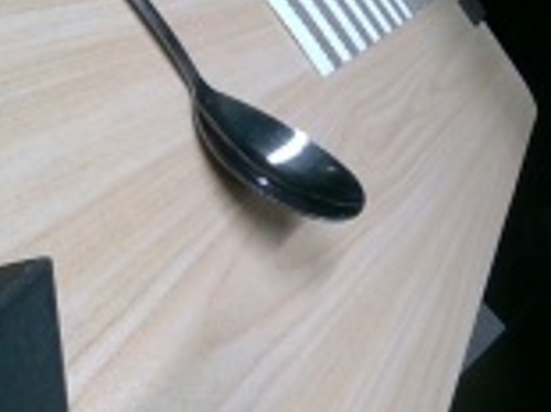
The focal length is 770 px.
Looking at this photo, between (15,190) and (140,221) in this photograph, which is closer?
(15,190)

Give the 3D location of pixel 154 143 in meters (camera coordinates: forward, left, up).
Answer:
(0.181, 0.027, 0.014)

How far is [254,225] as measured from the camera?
0.20 metres

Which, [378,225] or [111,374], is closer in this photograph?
[111,374]

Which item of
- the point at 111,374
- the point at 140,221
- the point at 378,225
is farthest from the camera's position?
the point at 378,225

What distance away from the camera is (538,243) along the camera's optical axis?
1.519ft

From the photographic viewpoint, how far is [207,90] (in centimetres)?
20.3

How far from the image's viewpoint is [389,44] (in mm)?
350

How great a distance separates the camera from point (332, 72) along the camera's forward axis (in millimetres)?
282

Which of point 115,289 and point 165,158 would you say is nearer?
point 115,289

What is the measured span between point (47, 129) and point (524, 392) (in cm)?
43.8

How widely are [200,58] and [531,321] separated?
354 millimetres

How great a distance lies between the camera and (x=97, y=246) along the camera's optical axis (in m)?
0.15

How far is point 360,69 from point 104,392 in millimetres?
200

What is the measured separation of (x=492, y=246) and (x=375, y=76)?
0.283ft

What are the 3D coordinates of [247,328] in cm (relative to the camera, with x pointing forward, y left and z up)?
(17.2, 0.6, -2.7)

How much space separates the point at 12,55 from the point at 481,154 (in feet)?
0.86

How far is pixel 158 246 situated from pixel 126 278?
0.045 feet

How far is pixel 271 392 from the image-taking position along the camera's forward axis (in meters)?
0.17

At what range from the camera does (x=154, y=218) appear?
0.550 ft

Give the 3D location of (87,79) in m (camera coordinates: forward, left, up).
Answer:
(0.175, 0.041, 0.028)

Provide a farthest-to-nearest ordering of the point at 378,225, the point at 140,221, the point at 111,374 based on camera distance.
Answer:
the point at 378,225 > the point at 140,221 > the point at 111,374

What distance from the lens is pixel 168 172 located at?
0.18m
